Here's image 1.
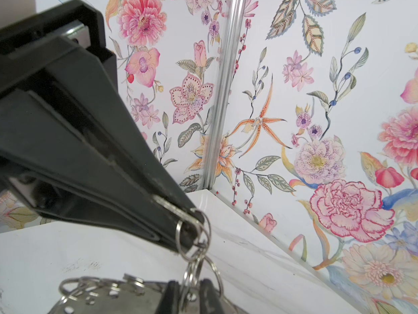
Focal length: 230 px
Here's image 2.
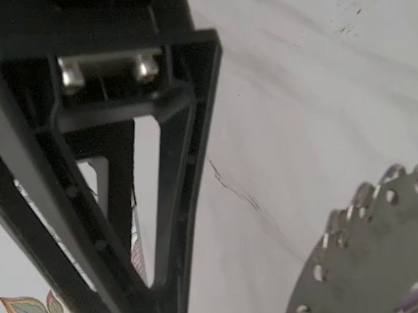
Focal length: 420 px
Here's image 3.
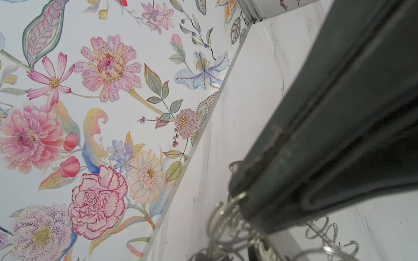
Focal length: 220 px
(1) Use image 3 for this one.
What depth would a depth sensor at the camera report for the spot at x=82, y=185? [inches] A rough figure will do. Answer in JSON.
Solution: {"answer_in": 20}
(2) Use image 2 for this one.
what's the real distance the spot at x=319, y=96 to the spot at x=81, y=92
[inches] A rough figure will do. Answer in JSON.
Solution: {"answer_in": 14}
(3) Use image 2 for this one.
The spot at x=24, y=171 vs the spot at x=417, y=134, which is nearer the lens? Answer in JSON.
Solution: {"answer": "spot at x=24, y=171"}
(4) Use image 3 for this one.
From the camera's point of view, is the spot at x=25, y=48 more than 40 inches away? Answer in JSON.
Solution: {"answer": false}
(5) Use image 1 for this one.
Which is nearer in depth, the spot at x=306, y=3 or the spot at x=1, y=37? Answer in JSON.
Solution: {"answer": "spot at x=1, y=37"}
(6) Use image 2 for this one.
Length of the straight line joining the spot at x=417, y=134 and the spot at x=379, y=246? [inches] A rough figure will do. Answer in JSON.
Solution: {"answer_in": 10}
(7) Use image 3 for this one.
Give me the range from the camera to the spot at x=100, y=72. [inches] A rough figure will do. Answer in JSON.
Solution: {"answer_in": 21}
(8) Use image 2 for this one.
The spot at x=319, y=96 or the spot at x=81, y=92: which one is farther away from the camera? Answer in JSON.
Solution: {"answer": "spot at x=319, y=96"}
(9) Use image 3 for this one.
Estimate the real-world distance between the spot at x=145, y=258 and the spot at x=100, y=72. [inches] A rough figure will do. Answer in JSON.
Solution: {"answer_in": 18}
